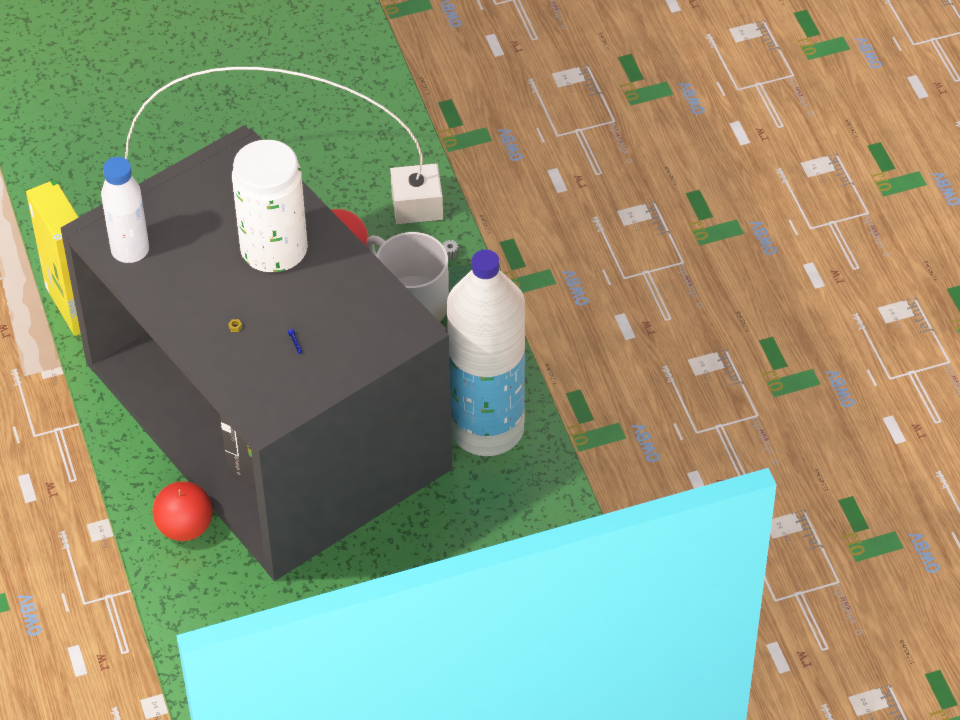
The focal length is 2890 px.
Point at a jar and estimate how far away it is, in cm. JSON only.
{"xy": [269, 206], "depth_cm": 314.9}
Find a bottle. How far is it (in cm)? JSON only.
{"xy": [486, 358], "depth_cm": 325.5}
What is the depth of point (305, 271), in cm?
324.7
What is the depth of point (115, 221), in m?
3.201
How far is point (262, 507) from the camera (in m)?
3.192
